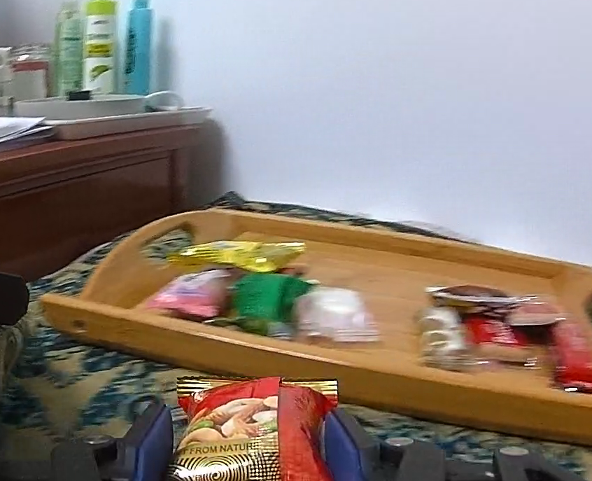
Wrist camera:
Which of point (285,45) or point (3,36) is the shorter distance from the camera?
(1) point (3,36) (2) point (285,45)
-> (2)
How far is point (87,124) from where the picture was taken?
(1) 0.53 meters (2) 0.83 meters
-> (1)
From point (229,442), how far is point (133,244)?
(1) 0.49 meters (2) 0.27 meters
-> (2)
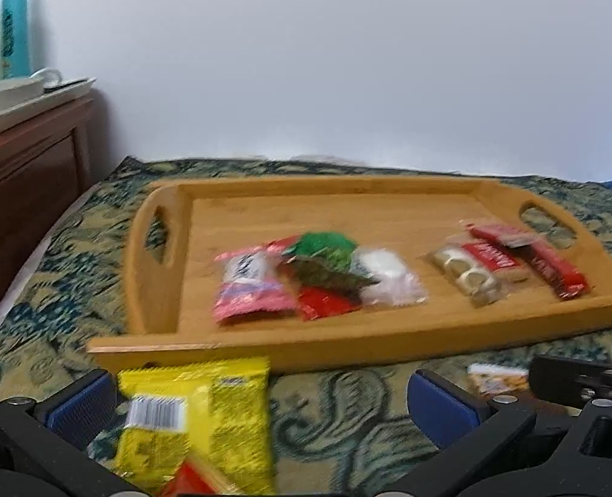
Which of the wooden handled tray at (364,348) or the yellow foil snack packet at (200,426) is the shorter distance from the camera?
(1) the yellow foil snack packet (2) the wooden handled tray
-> (1)
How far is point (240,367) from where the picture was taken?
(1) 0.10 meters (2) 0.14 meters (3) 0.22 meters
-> (3)
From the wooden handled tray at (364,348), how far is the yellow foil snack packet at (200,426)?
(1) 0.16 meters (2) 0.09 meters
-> (2)
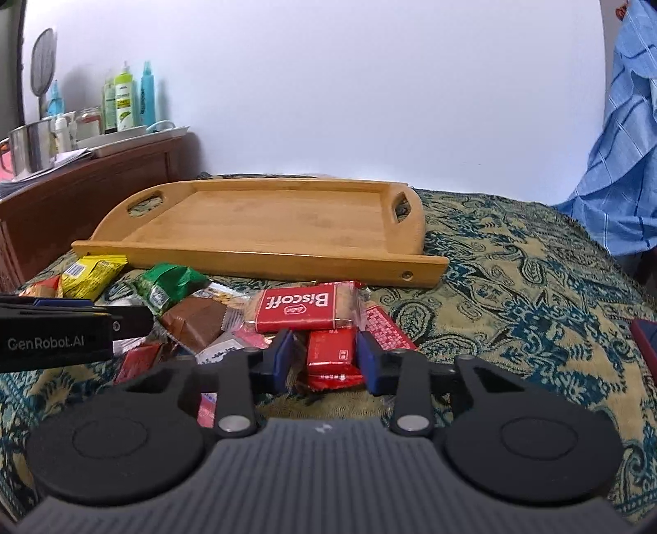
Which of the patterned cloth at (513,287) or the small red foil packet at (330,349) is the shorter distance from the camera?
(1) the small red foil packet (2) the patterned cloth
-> (1)
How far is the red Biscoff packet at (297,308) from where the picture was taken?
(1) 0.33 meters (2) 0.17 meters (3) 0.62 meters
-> (2)
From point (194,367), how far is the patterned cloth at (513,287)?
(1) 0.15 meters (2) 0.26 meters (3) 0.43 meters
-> (2)
